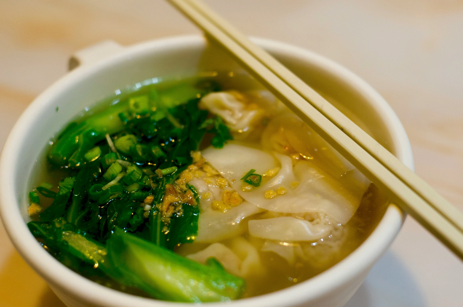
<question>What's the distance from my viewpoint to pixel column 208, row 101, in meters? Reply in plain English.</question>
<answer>The estimated depth of pixel column 208, row 101 from the camera is 0.230 m.</answer>
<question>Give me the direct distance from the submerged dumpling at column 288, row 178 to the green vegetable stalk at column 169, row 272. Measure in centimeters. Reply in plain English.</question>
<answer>The distance of the submerged dumpling at column 288, row 178 from the green vegetable stalk at column 169, row 272 is about 6.2 cm.</answer>
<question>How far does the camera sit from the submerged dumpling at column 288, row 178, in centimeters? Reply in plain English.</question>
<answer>Looking through the camera, the submerged dumpling at column 288, row 178 is about 19.7 cm away.</answer>
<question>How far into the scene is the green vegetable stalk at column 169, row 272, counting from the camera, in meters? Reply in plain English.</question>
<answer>Relative to the camera, the green vegetable stalk at column 169, row 272 sits at a depth of 0.158 m.</answer>
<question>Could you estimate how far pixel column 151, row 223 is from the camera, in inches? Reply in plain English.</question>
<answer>The camera sees pixel column 151, row 223 at a depth of 7.1 in.</answer>
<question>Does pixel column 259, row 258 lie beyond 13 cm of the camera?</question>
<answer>yes</answer>
